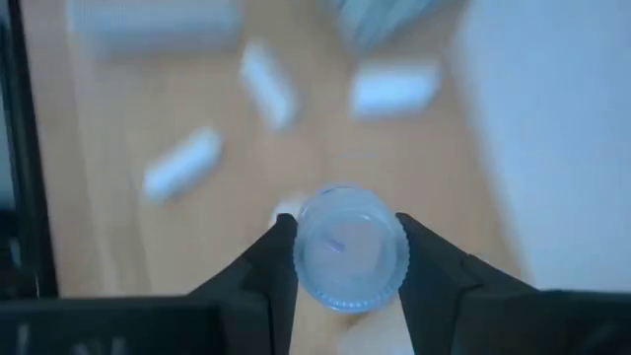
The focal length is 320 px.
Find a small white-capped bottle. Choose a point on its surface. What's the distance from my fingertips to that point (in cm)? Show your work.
Where the fingertips would meet: at (344, 232), depth ~ 10.9 cm
Small white-capped bottle: at (351, 246), depth ~ 8.2 cm
Ahead = object depth - fingertip depth = 8.2 - 10.9 = -2.7 cm
Right of the fingertips ~ -0.1 cm
Down from the fingertips ~ -0.1 cm
Straight-line distance = sqrt(ahead**2 + right**2 + down**2) = sqrt((-2.7)**2 + (-0.1)**2 + (-0.1)**2) = 2.7 cm
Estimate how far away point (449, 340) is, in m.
0.064
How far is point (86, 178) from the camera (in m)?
0.332
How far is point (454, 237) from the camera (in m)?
0.306
